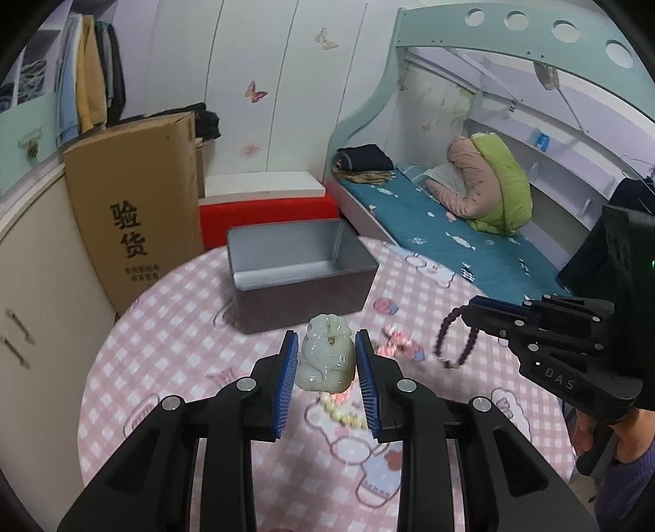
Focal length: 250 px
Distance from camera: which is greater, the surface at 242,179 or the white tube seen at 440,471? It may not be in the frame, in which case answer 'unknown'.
unknown
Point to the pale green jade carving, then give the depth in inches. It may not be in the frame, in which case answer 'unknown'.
326,358, 4.8 inches
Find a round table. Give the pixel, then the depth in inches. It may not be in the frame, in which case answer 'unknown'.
172,327, 9.1 inches
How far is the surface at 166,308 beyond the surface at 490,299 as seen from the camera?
3.1 inches
